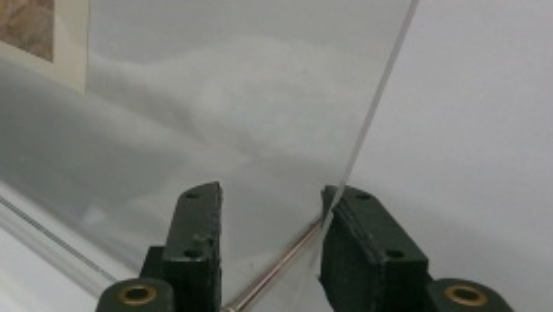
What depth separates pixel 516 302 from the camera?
0.149 m

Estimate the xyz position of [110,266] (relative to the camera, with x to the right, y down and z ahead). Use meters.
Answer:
(-0.060, 0.040, 0.159)

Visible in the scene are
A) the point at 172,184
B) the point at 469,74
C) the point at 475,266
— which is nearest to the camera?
the point at 475,266

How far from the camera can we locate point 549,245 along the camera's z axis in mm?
162

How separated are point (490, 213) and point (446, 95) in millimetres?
61

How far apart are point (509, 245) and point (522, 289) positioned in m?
0.016

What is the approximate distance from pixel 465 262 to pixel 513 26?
0.454ft

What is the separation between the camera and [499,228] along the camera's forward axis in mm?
167

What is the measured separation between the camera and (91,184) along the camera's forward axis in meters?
0.184

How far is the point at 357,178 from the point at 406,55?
7.7 cm

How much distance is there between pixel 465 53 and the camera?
228mm

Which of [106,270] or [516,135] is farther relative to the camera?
[516,135]

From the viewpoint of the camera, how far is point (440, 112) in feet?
0.667

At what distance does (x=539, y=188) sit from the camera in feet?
0.583

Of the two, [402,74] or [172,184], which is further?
[402,74]

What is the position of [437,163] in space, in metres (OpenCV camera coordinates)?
(0.062, 0.003, 0.186)

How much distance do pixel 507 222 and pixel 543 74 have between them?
0.085 m

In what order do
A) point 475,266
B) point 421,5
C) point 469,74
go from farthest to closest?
point 421,5 → point 469,74 → point 475,266

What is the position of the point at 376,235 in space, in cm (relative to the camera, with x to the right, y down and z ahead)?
(1.7, 1.4, 8.1)

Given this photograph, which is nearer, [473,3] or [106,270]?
[106,270]

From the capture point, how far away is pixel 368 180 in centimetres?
18.0

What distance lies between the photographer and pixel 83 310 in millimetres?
145
